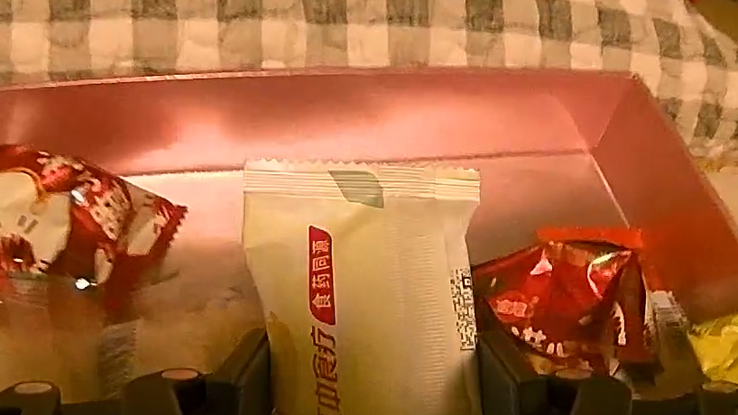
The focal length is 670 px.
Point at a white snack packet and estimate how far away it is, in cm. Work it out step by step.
Location: (358, 262)
Opposite edges: (267, 331), (474, 320)
Span in the image = √((474 − 267)² + (331 − 320)²) = 207 px
Physical span ≈ 4.7 cm
Depth = focal length × physical span ÷ span in the image = 670 × 4.7 ÷ 207 = 15.2 cm
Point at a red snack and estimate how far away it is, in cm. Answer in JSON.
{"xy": [47, 214], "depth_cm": 18.0}
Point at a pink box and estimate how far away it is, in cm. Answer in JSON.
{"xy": [563, 149], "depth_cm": 27.9}
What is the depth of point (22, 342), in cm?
16.0
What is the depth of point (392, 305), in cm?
15.3
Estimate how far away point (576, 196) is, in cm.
26.8
